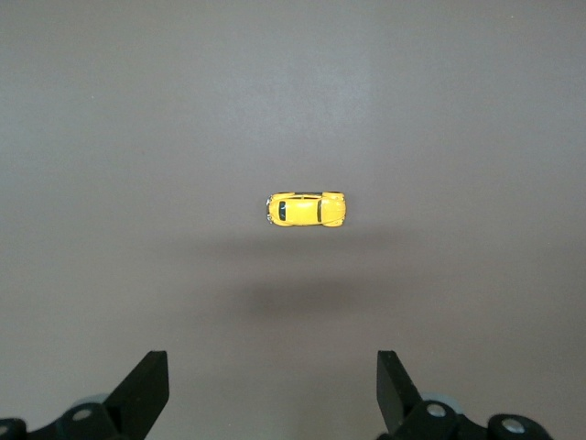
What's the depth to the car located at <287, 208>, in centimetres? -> ~47.6cm.
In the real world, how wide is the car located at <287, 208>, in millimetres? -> ~45mm.
